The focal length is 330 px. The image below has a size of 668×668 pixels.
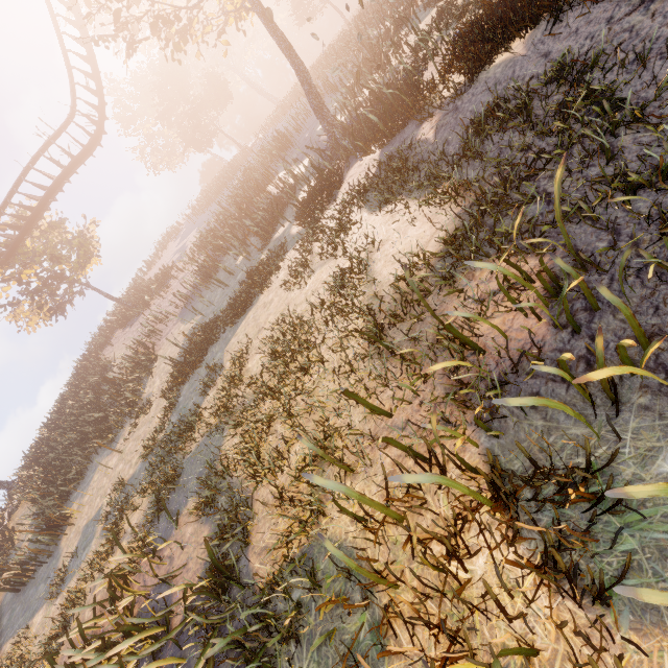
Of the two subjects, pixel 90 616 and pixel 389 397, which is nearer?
pixel 389 397

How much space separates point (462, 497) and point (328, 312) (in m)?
4.76

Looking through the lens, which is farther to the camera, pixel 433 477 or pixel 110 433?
pixel 110 433

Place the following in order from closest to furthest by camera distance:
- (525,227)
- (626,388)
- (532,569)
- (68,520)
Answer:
(532,569) < (626,388) < (525,227) < (68,520)

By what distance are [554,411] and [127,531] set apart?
1080 centimetres

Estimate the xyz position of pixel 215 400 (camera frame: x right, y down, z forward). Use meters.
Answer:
(-3.38, 1.89, 9.52)

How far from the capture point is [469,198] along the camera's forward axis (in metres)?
4.86

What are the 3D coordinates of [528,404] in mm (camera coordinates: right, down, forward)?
(1281, 463, 2197)

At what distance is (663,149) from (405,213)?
396cm

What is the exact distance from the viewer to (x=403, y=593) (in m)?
2.88

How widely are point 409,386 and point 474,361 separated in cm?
76

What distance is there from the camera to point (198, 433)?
9070 millimetres

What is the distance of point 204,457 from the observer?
24.0 ft

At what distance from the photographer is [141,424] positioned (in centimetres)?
1400

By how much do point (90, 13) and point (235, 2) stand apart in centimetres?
637

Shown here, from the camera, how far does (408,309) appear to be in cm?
504

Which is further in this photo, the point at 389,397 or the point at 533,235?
the point at 389,397

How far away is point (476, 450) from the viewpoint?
3076mm

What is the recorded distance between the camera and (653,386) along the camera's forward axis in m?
2.34

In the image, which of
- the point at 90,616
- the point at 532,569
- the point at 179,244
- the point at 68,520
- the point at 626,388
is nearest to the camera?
the point at 532,569

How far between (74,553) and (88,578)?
3.24 m

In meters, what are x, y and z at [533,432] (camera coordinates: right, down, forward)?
(1.66, 0.82, 2.78)

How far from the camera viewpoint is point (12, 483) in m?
22.2
